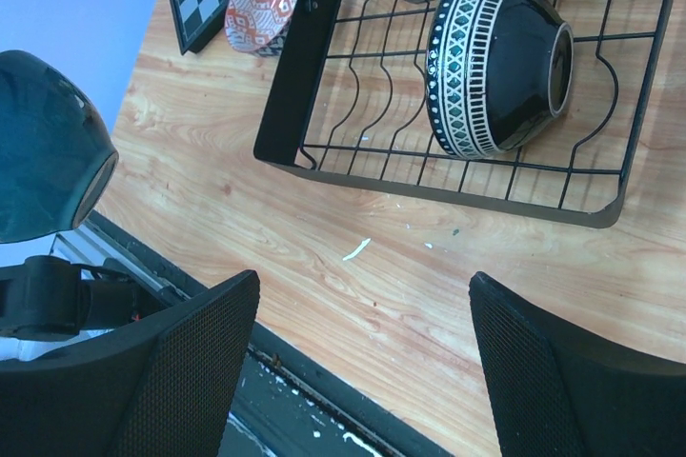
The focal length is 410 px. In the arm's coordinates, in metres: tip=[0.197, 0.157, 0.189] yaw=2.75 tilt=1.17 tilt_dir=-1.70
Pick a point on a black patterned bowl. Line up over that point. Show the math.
Black patterned bowl: pixel (499, 59)
Spot straight below the gripper: (501, 301)
Error right in the picture ≈ 0.038 m
Error up in the picture ≈ 0.120 m
Picture right, in the arm's axes = (cos(yaw), sin(yaw)) = (cos(2.75), sin(2.75)) = (-0.924, 0.382)
Picture up, in the arm's axes = (-sin(yaw), cos(yaw)) = (-0.382, -0.924)
Move = error right × picture right + error up × picture up = 0.038 × (-0.924, 0.382) + 0.120 × (-0.382, -0.924) = (-0.081, -0.096) m
New position = tip + move = (0.197, 0.157) + (-0.081, -0.096) = (0.116, 0.061) m
Length of the move = √((-0.081)² + (-0.096)²) = 0.126 m
Lined up already (within 0.02 m)? 0.126 ≥ 0.02, so no
